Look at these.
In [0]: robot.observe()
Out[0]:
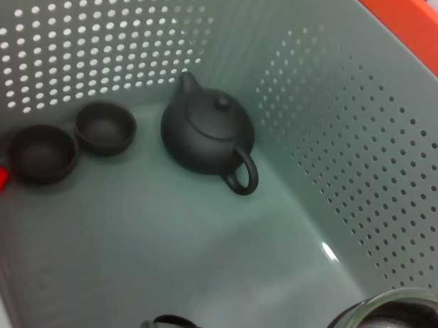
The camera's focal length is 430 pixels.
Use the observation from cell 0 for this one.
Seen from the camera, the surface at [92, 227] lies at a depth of 311 mm.
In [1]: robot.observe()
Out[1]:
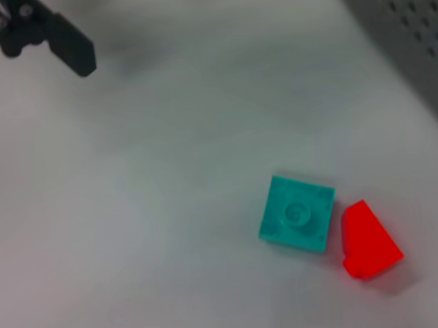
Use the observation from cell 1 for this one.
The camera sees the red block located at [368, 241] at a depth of 203 mm.
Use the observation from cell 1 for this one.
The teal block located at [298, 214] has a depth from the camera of 218 mm.
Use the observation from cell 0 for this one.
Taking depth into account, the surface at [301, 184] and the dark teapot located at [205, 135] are 96 mm apart.
